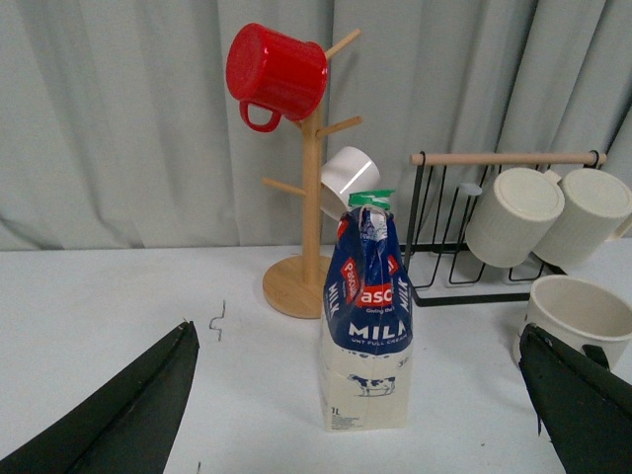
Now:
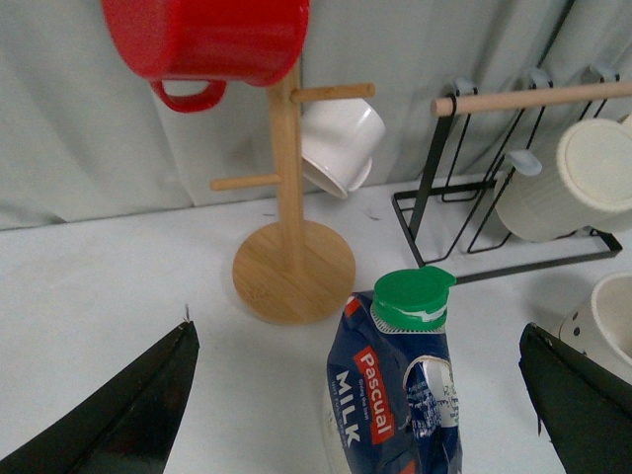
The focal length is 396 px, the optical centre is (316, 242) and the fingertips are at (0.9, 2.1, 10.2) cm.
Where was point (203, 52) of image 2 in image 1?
[271, 91]
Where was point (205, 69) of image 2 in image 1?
[271, 101]
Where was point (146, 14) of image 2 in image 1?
[248, 67]
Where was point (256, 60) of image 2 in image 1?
[297, 99]
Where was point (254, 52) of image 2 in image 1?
[296, 95]
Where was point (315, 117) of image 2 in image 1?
[334, 161]
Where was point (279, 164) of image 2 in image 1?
[306, 181]
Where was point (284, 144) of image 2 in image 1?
[310, 166]
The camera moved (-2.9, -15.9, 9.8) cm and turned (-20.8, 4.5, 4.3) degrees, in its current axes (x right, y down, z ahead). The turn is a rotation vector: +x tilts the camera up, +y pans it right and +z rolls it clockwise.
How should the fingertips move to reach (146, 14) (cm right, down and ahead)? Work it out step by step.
Same point in image 1: (248, 67)
Lens distortion: small
Without the rotation = (248, 67) rotated by (20.8, -4.5, -4.3) degrees = (167, -146)
Shift in y = -146 - 14 = -160 px
Pixels from centre = -146 - 242 = -388 px
Depth = (focal length × move down - pixels from centre × move ahead) / shift = (396 × (-15.9) - (-388) × 9.8) / (-160) = (-6296.4 - (-3802.4)) / (-160) = -2494 / (-160) = 15.6 cm
Right of the camera ≈ -6.8 cm
Down from the camera ≈ -9.1 cm
Offset = (right, down, depth) - fingertips = (-6.8, -9.1, 15.6) - (0.9, 2.1, 10.2) = (-7.7, -11.2, 5.4) cm
Would the fingertips close on that exact spot? no
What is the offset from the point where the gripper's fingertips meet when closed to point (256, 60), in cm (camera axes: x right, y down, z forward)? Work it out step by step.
Same point in image 1: (297, 99)
Lens distortion: small
Without the rotation = (297, 99) rotated by (20.8, -4.5, -4.3) degrees = (237, -97)
Shift in y = -97 - 60 = -157 px
Pixels from centre = -97 - 242 = -339 px
Depth = (focal length × move down - pixels from centre × move ahead) / shift = (396 × (-15.9) - (-339) × 9.8) / (-157) = (-6296.4 - (-3322.2)) / (-157) = -2974.2 / (-157) = 18.9 cm
Right of the camera = (x - centre x) × depth / focal length = (256 - 316) × 18.9 / 396 = -2.9 cm
Down from the camera = (y - centre y) × depth / focal length = (60 - 242) × 18.9 / 396 = -8.7 cm
Offset = (right, down, depth) - fingertips = (-2.9, -8.7, 18.9) - (0.9, 2.1, 10.2) = (-3.8, -10.8, 8.7) cm
Would the fingertips close on that exact spot? no
